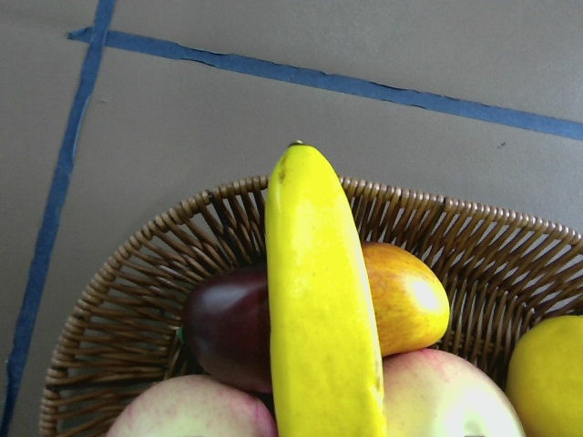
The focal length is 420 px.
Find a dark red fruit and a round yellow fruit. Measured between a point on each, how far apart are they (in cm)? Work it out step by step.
Dark red fruit: pixel (225, 320), depth: about 17.8 cm
Round yellow fruit: pixel (545, 368), depth: about 17.9 cm
Difference across the image: about 13.8 cm
Depth difference = 17.9 - 17.8 = 0.1 cm
Straight-line distance = sqrt(difference across the image^2 + depth difference^2) = sqrt(13.8^2 + 0.1^2) = 13.8 cm
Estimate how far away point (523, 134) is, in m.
0.245
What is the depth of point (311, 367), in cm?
13.5
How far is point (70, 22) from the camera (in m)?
0.243
